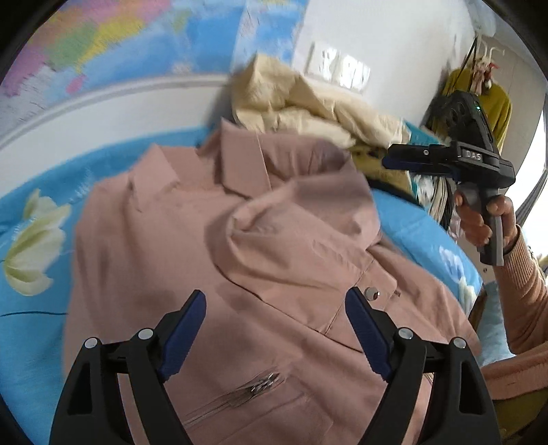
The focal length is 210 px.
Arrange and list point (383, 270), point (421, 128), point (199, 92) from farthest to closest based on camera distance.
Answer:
1. point (421, 128)
2. point (199, 92)
3. point (383, 270)

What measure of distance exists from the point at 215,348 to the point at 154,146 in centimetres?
24.6

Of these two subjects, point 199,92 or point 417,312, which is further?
point 199,92

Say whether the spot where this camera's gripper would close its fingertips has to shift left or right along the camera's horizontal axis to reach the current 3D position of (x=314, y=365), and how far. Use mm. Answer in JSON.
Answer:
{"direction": "right", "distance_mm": 29}

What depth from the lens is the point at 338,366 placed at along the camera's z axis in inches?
5.10

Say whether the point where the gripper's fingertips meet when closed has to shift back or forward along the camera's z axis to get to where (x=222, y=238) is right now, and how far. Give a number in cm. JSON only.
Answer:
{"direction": "forward", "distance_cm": 5.8}

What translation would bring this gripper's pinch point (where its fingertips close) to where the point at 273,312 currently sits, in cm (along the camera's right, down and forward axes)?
(-0.1, 2.5, 2.4)

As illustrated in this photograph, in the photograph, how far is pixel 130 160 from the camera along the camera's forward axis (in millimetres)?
262

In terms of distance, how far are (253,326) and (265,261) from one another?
5.7cm

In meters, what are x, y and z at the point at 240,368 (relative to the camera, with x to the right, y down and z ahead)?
(-0.024, 0.093, 0.123)

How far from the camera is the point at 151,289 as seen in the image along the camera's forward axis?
149 mm

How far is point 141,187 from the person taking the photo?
19.7cm

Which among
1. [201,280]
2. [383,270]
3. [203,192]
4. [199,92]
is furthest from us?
[199,92]

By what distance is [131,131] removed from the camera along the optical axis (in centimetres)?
24.9

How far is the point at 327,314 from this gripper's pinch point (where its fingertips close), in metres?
0.061

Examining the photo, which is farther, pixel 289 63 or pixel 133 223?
pixel 289 63

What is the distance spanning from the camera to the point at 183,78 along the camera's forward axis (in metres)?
0.241

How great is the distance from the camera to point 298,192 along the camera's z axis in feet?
0.824

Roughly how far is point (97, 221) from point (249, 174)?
189 mm

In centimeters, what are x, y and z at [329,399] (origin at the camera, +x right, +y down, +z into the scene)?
(3.9, 11.7, 11.1)

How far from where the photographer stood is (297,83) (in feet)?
0.809

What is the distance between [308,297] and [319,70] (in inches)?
17.82

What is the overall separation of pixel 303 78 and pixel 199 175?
201 mm

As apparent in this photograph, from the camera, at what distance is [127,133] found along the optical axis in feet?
0.809

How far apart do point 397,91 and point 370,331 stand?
802mm

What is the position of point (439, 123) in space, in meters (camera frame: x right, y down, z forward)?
(0.872, -0.582, 0.739)

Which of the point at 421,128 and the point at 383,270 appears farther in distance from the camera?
the point at 421,128
